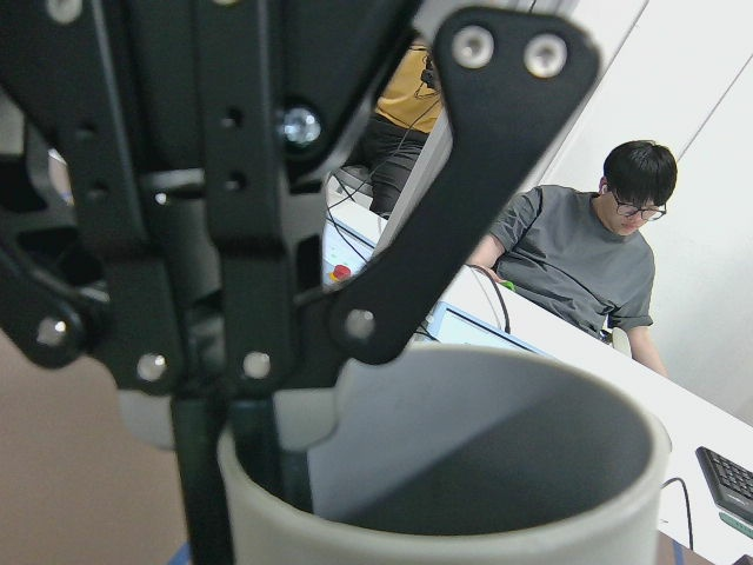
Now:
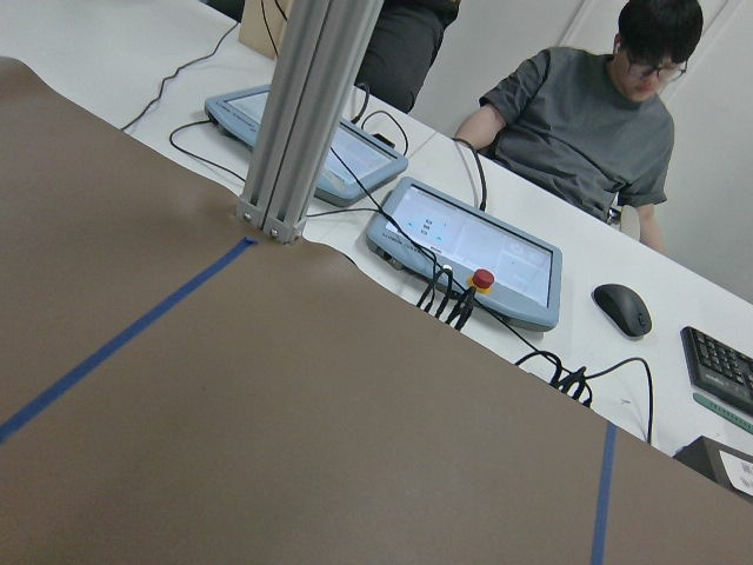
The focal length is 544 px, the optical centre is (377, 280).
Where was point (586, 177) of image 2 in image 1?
[580, 300]
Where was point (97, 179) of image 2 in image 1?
hidden
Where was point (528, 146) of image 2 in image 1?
[527, 271]
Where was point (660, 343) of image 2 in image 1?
[680, 462]
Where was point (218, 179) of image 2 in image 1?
hidden
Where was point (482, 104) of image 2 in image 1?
hidden
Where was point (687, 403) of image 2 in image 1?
[716, 522]
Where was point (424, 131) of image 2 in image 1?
hidden
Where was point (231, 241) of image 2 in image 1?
hidden
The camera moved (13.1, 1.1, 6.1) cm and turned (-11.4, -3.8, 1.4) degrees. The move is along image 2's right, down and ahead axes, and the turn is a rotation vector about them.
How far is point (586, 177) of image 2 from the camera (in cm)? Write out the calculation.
Match in image 1: (580, 300)
Lens distortion: small
With the camera's turn undone = (580, 300) rotated by (11.4, 3.8, -1.4) degrees = (625, 184)
Shift in x = 625 − 586 = 39 px
Pixels from centre = 625 − 377 = 248 px
Depth = (focal length × move right − pixels from centre × move ahead) ÷ shift = (544 × 13.1 − 248 × 6.1) ÷ 39 = (7126.4 − 1512.8) ÷ 39 = 5613.6 ÷ 39 = 143.9 cm
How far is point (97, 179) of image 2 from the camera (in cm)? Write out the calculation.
Match in image 1: hidden, so can't triangulate
Depth ≈ 53.2 cm
